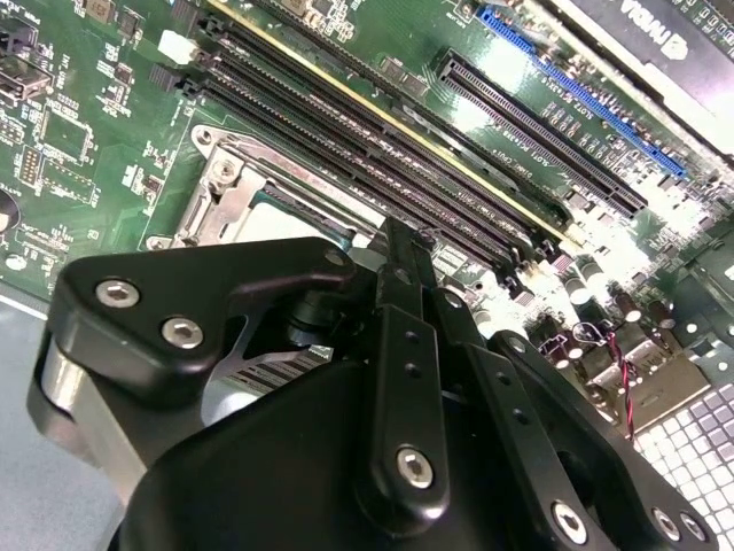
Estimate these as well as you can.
the spot at pixel column 426, row 119 depth estimate ... 6.0 inches
deeper of the spot at pixel column 401, row 204 and the spot at pixel column 388, row 290 ... the spot at pixel column 401, row 204
range the spot at pixel column 400, row 467 to the spot at pixel column 648, row 142 ... 5.6 inches
front-most of the spot at pixel column 146, row 318, the spot at pixel column 353, row 215 ... the spot at pixel column 146, row 318
depth order the spot at pixel column 648, row 142 vs the spot at pixel column 400, row 467 - farther ... the spot at pixel column 648, row 142
